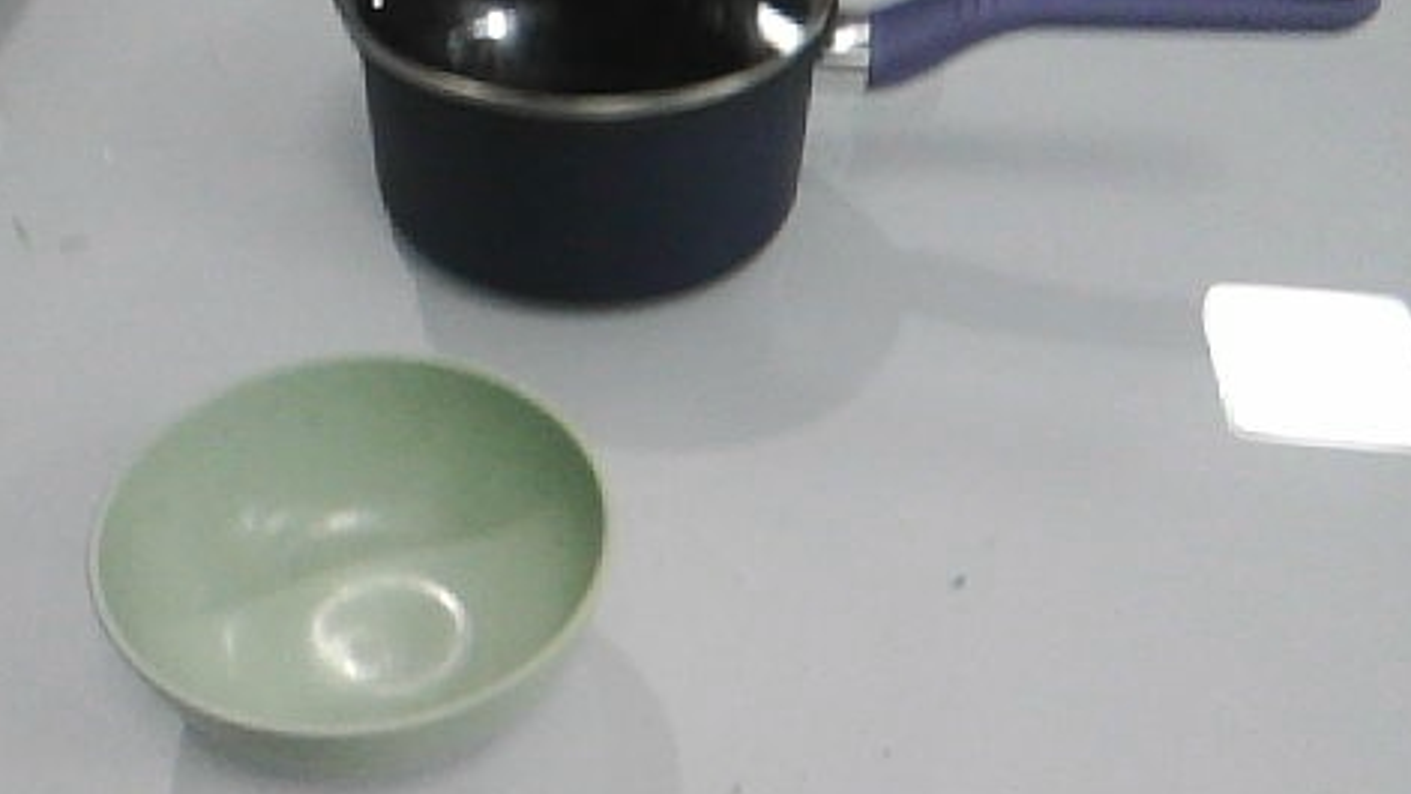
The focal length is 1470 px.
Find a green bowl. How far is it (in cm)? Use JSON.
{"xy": [349, 561], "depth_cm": 45.8}
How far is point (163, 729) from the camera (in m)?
0.41
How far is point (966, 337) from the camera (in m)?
0.52
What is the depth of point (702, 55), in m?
0.49
